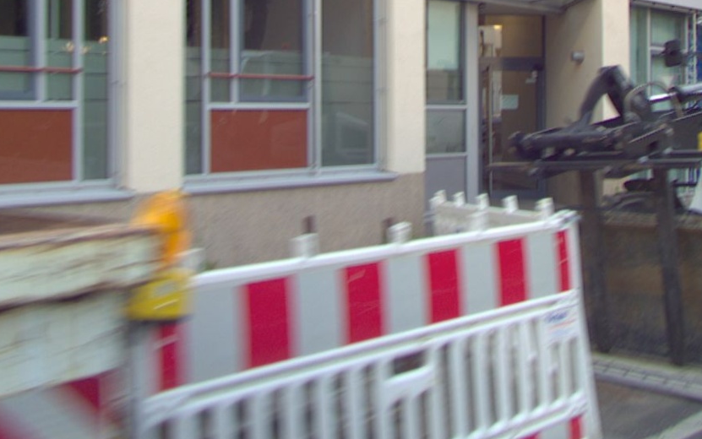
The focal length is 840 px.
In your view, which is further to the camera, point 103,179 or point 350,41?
point 350,41

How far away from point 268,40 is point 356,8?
1690 mm

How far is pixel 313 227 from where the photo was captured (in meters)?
8.31

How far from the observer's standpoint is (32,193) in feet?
21.4

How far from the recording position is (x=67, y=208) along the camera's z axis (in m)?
6.53

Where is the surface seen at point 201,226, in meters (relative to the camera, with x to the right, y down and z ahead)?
(-1.32, 0.06, 7.40)

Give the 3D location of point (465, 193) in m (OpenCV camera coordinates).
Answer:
(0.70, -0.16, 5.19)

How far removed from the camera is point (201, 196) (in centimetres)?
739

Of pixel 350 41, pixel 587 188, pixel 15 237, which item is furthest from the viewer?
pixel 350 41

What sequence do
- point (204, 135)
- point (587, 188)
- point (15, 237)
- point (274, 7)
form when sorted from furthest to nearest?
point (274, 7) > point (204, 135) > point (15, 237) > point (587, 188)

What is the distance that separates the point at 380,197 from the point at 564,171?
3841 millimetres

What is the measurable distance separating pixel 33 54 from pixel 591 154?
4.23m

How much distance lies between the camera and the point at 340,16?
31.7 ft

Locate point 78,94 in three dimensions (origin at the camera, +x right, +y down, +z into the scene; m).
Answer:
(-2.22, -0.98, 6.70)

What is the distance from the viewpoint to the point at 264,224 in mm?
7899

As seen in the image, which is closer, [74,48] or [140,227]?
[140,227]

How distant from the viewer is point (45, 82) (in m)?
7.66

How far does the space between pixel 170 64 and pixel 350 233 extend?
103 inches

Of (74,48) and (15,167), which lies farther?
(74,48)

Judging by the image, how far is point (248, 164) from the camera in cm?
795

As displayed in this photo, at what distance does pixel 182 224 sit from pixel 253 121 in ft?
4.14

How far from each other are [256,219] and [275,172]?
1.96ft

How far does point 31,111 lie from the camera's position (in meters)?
6.50
